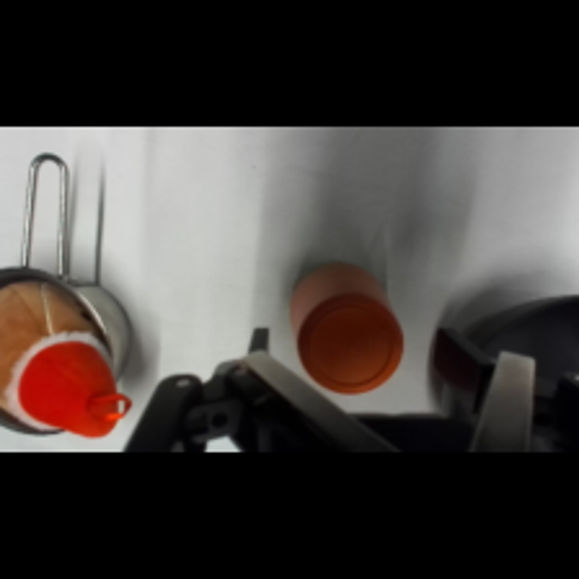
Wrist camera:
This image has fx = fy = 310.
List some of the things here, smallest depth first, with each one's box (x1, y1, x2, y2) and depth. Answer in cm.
- orange cup: [290, 264, 403, 395]; 17.3 cm
- plush toy: [0, 282, 132, 437]; 19.5 cm
- metal saucepan: [0, 155, 132, 434]; 24.3 cm

